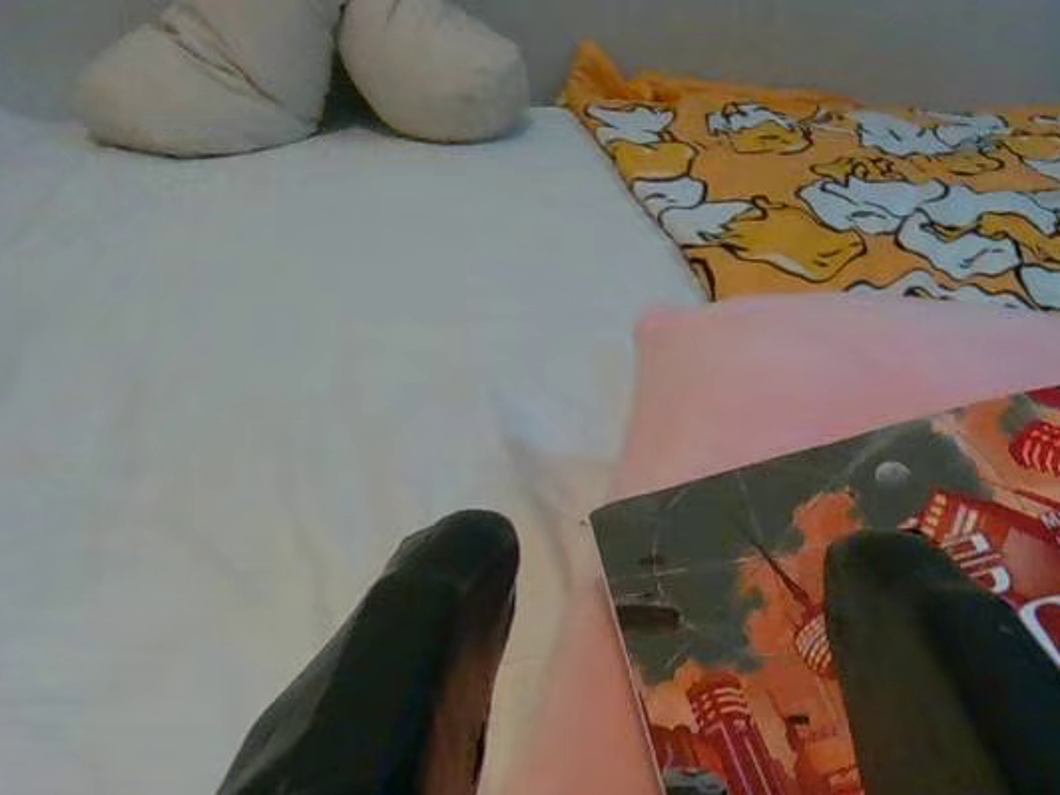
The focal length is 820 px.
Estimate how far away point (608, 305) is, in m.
0.605
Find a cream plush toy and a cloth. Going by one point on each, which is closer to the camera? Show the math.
Cream plush toy: pixel (220, 78), depth: about 84.5 cm
Cloth: pixel (750, 379), depth: about 29.6 cm
Compare the depths: 29.6 < 84.5
Answer: cloth
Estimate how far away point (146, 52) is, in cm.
83.6
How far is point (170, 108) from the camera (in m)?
0.832
